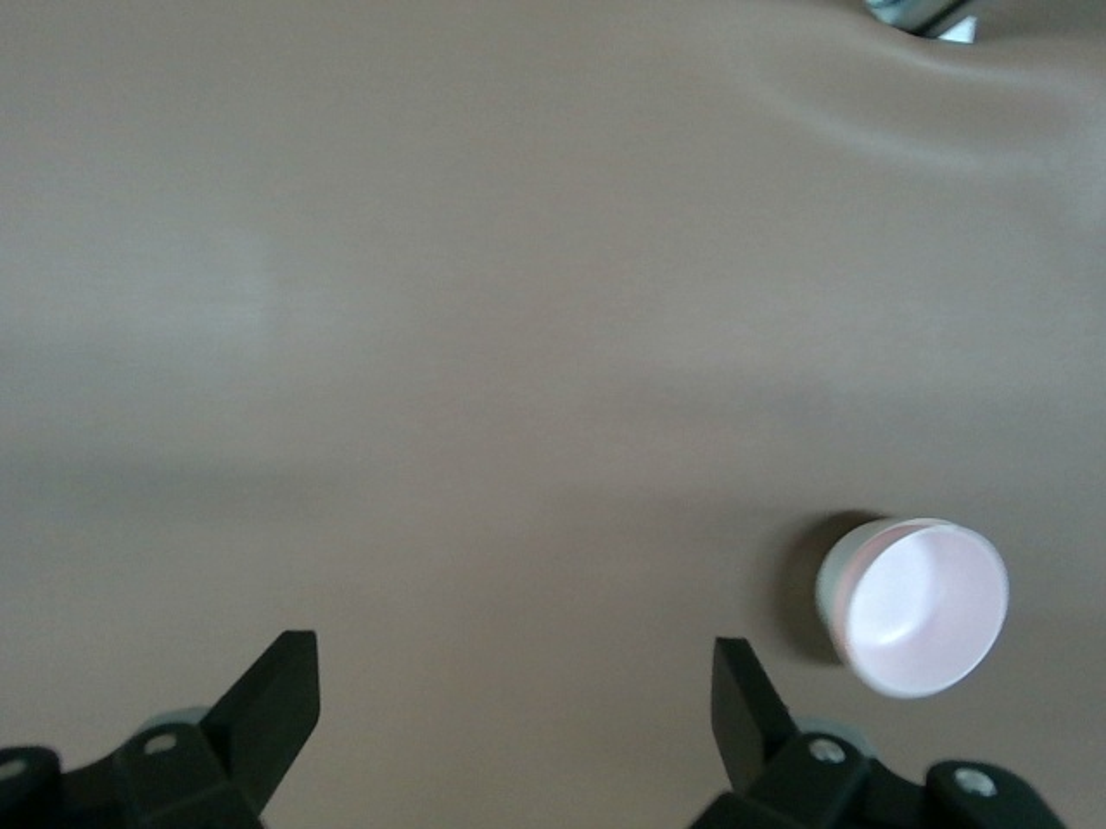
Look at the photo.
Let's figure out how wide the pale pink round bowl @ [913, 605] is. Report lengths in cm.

Something like 13.3 cm.

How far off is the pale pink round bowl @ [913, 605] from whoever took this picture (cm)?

47.9 cm, roughly.

